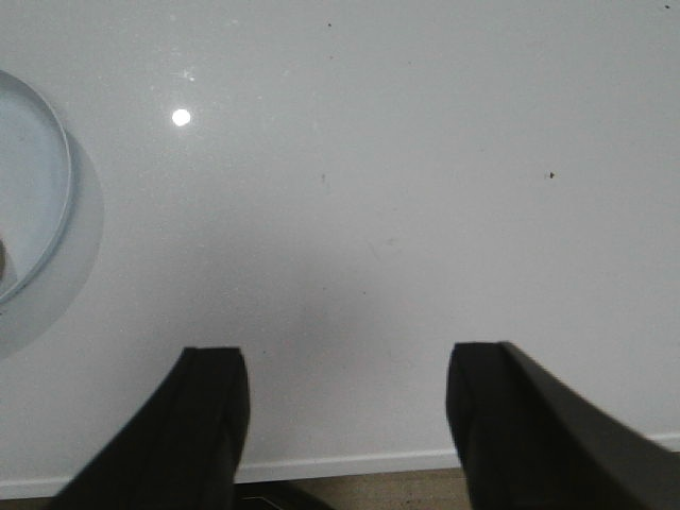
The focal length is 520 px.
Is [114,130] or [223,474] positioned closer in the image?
[223,474]

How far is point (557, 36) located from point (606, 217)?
0.138 meters

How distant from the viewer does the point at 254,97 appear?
36.6 centimetres

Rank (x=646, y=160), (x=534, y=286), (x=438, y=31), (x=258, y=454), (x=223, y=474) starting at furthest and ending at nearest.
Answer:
(x=438, y=31) > (x=646, y=160) > (x=534, y=286) > (x=258, y=454) > (x=223, y=474)

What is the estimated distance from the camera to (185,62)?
1.227 feet

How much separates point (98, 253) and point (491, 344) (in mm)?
293

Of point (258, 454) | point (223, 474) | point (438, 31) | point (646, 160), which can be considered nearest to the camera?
point (223, 474)

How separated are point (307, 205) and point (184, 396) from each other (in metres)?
0.258

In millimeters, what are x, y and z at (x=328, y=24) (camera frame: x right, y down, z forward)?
(-6, -158, 382)

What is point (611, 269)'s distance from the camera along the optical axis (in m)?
0.331

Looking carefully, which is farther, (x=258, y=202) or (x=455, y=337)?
(x=258, y=202)

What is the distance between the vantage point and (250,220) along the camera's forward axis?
1.119 feet

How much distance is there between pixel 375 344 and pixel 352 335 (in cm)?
1.5

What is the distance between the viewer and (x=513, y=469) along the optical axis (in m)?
0.079

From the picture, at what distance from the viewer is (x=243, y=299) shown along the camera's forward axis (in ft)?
1.072

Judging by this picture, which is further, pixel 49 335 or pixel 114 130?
pixel 114 130

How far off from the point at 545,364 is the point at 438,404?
0.225ft

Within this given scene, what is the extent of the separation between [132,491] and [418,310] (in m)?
0.265

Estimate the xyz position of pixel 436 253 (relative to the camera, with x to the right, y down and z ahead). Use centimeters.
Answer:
(6.4, 0.7, 33.5)

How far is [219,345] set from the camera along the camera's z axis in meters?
0.315

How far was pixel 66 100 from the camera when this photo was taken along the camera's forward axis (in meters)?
0.366

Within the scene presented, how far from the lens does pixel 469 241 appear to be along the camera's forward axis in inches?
13.25

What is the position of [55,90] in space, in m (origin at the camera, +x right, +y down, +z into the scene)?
(-0.196, -0.106, 0.368)
